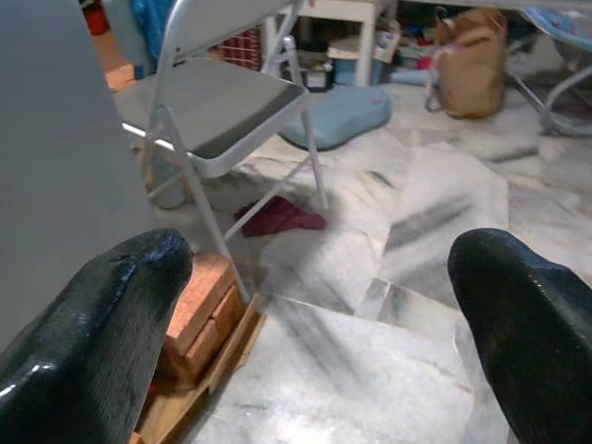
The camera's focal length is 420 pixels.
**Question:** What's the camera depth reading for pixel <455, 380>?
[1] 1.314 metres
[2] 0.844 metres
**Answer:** [2]

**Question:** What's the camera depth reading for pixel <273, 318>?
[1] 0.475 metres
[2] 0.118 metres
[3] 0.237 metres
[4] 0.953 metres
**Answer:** [4]

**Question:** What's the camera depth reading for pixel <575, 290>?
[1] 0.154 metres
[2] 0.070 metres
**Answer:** [2]

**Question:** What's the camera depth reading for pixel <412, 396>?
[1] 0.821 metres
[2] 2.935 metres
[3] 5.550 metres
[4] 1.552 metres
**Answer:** [1]

